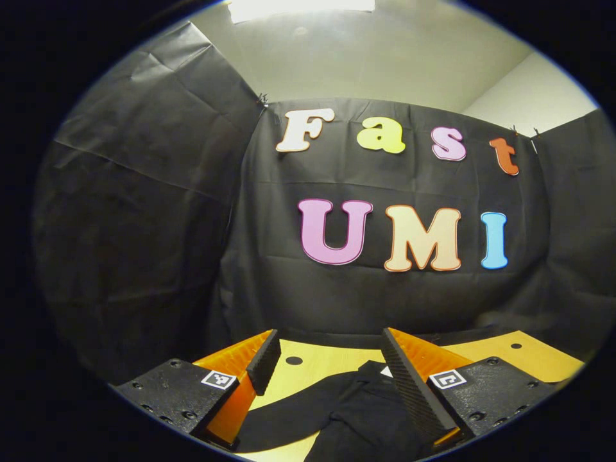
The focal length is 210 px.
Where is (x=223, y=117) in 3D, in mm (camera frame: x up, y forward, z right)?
(560, 705, -389)

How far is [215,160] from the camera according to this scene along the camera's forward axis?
2.400 ft

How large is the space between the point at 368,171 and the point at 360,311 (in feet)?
2.16

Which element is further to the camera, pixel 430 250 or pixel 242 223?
pixel 242 223

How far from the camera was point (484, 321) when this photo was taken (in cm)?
55.8

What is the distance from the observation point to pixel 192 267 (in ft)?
2.11

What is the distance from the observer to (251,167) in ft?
3.11

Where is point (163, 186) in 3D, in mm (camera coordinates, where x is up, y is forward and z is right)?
(152, 491, -444)

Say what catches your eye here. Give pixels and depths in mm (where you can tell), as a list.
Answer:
- black garment [346, 410]
- yellow wooden table [321, 366]: 464 mm

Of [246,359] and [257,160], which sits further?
[257,160]

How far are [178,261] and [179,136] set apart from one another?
18.26 inches

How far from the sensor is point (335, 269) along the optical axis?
76.6 centimetres

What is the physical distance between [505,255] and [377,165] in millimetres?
743

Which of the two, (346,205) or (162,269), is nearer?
(162,269)

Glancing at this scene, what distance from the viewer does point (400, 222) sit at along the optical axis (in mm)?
723

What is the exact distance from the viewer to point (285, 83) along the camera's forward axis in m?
1.06

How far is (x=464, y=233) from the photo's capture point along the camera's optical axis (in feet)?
2.08

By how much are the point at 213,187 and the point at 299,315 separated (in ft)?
2.25
